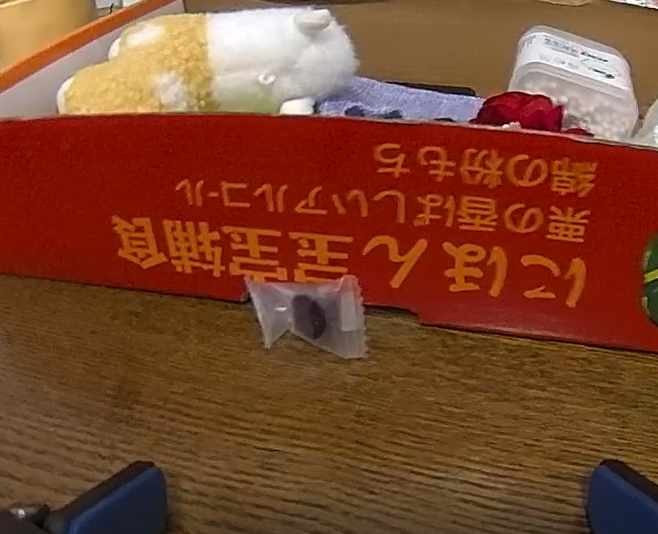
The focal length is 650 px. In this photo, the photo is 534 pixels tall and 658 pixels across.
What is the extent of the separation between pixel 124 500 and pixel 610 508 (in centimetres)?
9.5

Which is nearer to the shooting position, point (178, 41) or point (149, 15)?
point (178, 41)

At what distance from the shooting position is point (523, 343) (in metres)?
0.196

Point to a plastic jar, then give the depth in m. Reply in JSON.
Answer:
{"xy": [571, 83], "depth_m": 0.278}

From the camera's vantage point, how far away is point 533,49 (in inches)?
12.06

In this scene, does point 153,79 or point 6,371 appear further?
point 153,79

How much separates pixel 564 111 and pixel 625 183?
13.5 centimetres

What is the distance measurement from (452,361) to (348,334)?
0.107ft

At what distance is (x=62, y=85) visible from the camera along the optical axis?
0.267 m

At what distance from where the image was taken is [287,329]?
0.207 metres

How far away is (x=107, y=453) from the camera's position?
17.0 centimetres

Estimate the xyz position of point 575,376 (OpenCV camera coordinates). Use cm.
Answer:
(7.4, 3.2, 18.3)

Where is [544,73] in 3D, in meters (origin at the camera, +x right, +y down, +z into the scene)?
(0.099, -0.091, 0.282)

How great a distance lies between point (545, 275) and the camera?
0.181 metres

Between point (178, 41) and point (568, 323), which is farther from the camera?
point (178, 41)

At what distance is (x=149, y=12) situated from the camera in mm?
363

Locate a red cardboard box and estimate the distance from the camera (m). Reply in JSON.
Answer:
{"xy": [379, 218], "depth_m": 0.185}

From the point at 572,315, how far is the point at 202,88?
18.8 cm

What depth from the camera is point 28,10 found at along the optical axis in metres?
0.452

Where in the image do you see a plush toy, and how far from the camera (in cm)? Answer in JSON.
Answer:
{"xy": [222, 70], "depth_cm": 28.3}
